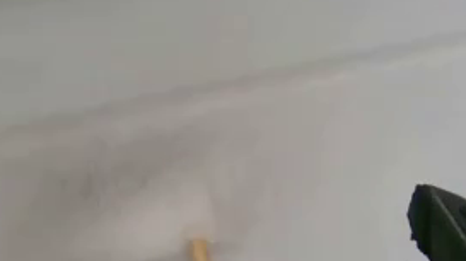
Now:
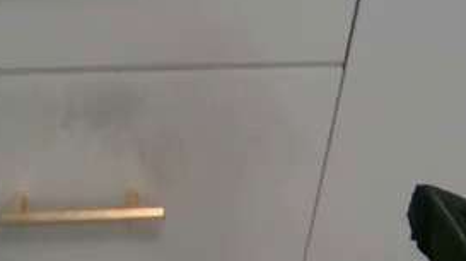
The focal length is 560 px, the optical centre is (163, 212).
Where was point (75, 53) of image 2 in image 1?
[109, 105]
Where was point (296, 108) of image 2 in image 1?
[425, 100]
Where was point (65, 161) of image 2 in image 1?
[100, 230]
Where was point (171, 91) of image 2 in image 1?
[254, 119]
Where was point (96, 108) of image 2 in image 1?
[142, 164]
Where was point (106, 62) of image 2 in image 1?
[158, 105]
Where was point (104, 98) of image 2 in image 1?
[155, 149]
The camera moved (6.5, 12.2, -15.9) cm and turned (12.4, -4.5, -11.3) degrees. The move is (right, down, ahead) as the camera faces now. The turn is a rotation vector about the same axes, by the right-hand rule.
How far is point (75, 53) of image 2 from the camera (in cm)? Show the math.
In image 1: (109, 105)
Lens distortion: small
Without the rotation = (109, 105) rotated by (-12.4, 4.5, 11.3) degrees = (163, 223)
Disparity in y = 223 − 53 = 170 px
Pixels from centre = 223 − 212 = 11 px
Depth = (focal length × move down − pixels from centre × move ahead) / disparity = (560 × 12.2 − 11 × (-15.9)) / 170 = (6832 − (-174.9)) / 170 = 7006.9 / 170 = 41.2 cm
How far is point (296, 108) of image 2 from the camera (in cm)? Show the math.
In image 1: (425, 100)
Lens distortion: small
Without the rotation = (425, 100) rotated by (-12.4, 4.5, 11.3) degrees = (483, 279)
Disparity in x = 483 − 296 = 187 px
Pixels from centre = 483 − 163 = 320 px
Depth = (focal length × move right − pixels from centre × move ahead) / disparity = (560 × 6.5 − 320 × (-15.9)) / 187 = (3640 − (-5088)) / 187 = 8728 / 187 = 46.7 cm
